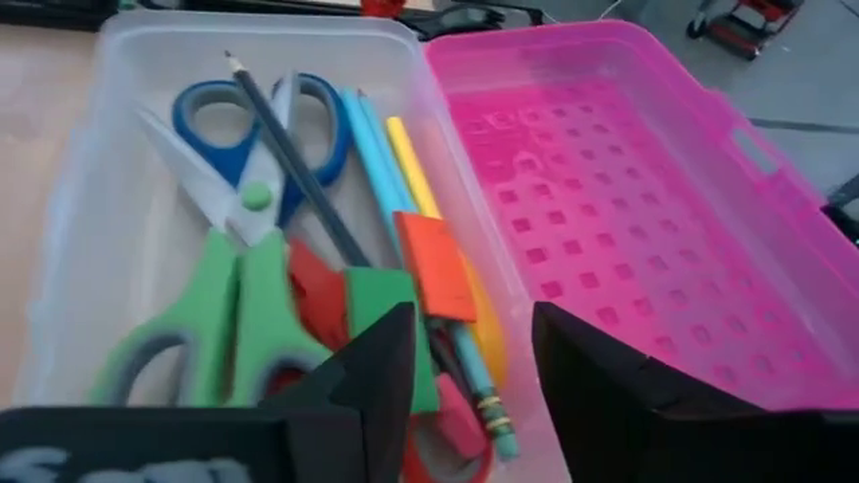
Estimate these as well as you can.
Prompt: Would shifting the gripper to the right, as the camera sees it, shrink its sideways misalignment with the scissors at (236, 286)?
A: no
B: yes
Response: A

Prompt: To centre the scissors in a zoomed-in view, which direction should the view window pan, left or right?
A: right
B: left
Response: B

